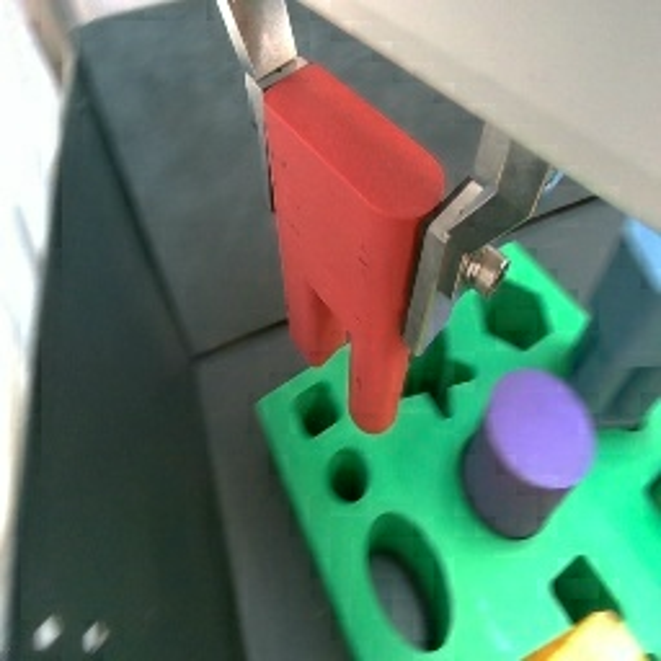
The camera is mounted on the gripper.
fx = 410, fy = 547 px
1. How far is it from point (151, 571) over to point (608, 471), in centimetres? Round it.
Approximately 26 centimetres.
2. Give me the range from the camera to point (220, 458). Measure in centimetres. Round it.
I'd estimate 30 centimetres.
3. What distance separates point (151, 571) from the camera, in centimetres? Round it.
19 centimetres.
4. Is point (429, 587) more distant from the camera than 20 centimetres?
yes
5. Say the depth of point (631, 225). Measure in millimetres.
Point (631, 225) sits about 186 millimetres away.
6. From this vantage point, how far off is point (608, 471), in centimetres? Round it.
About 24 centimetres from the camera.
